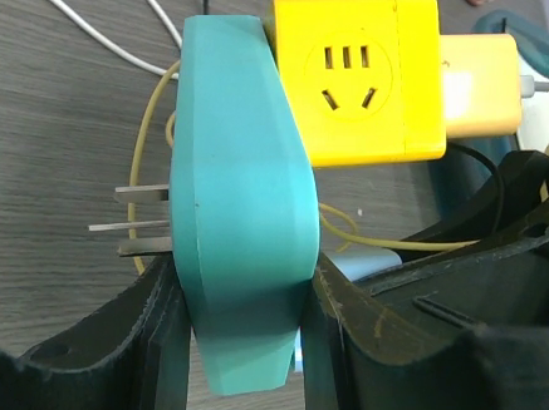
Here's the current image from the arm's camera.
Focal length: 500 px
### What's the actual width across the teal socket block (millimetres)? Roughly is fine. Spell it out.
Thirty-two millimetres

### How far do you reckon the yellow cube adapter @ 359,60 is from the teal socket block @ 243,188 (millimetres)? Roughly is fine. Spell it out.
Eighty-one millimetres

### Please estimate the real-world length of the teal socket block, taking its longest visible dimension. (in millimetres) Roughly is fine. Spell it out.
One hundred thirty-four millimetres

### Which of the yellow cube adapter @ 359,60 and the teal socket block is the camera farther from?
The yellow cube adapter

